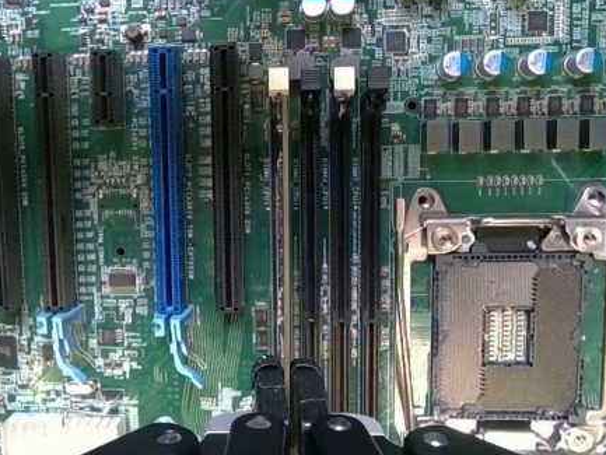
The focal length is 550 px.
<question>Edge to edge, how wide is the empty processor socket? Use a full sentence.</question>
<answer>The physical width of the empty processor socket comes out to 4.9 centimeters.</answer>
<question>depth of the ram
Use a full sentence.</question>
<answer>The depth of the ram is 19.0 centimeters.</answer>
<question>Quick check: how far is the empty processor socket near (511, 331) from the ram near (284, 226)? Use a full sentence.</question>
<answer>Going straight from the empty processor socket to the ram covers 8.7 centimeters.</answer>
